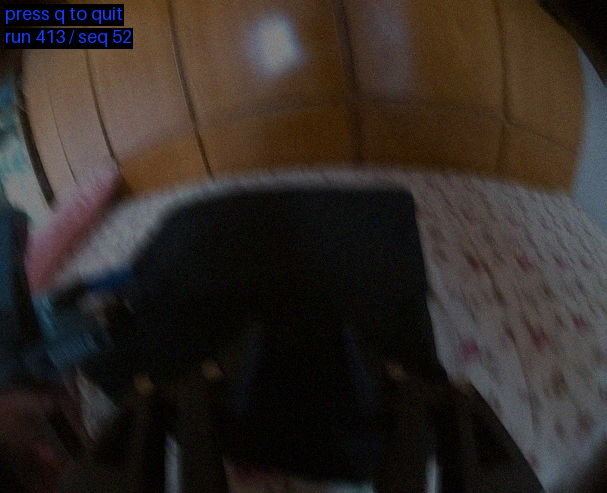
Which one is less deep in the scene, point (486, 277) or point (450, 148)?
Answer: Point (486, 277).
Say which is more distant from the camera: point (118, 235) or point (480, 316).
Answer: Point (118, 235).
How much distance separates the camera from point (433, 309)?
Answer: 17.5 cm.
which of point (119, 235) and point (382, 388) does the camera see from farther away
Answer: Point (119, 235).
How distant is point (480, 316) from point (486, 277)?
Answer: 6.0 cm.
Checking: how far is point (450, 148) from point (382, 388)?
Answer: 55.3 cm.
